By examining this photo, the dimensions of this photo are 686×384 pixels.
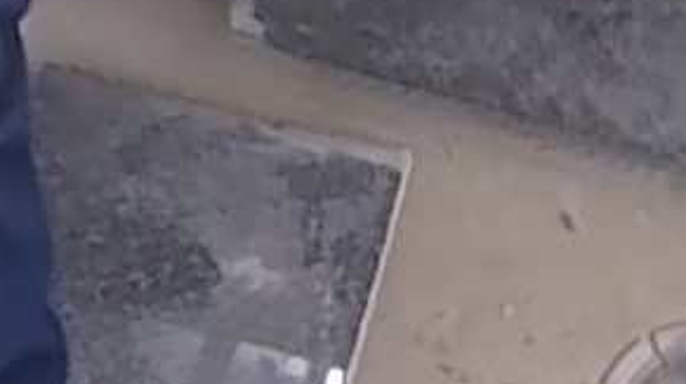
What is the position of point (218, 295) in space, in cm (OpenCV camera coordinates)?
(-6.2, 5.1, 67.0)

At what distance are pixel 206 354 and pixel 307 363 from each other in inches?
1.95

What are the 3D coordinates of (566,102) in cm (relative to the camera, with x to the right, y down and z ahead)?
(11.1, -4.4, 66.4)

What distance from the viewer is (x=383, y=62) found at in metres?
0.679

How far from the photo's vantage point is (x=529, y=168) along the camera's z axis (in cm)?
72.2

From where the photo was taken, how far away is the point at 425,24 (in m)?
0.651

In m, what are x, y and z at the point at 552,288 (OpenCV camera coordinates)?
(0.111, 0.051, 0.707)

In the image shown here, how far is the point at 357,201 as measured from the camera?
69.6cm

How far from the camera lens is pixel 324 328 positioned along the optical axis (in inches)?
26.11

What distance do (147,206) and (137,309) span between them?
0.057 m

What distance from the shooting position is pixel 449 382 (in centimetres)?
69.7

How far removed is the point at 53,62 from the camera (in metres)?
0.742

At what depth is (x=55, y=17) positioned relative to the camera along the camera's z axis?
0.749 m

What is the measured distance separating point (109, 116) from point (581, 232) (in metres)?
0.258

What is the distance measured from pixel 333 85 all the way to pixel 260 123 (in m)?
0.047

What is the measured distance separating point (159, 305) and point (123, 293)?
0.019 m

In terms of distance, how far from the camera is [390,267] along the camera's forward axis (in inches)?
28.32

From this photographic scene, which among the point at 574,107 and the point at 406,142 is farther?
the point at 406,142

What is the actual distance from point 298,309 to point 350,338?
2.9 centimetres

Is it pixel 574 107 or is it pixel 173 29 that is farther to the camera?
pixel 173 29

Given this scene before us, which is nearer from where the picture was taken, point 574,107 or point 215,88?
point 574,107
